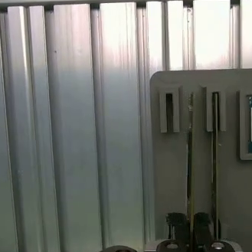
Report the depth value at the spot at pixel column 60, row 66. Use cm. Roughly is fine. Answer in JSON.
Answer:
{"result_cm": 27}
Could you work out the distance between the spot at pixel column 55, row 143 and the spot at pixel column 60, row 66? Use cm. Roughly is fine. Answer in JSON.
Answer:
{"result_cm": 7}
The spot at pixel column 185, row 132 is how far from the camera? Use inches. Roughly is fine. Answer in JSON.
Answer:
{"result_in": 10}
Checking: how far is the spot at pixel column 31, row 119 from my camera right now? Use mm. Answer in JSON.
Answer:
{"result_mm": 282}
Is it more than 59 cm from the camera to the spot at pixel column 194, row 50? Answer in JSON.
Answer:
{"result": false}
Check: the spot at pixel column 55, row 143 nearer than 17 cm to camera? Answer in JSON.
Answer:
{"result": false}
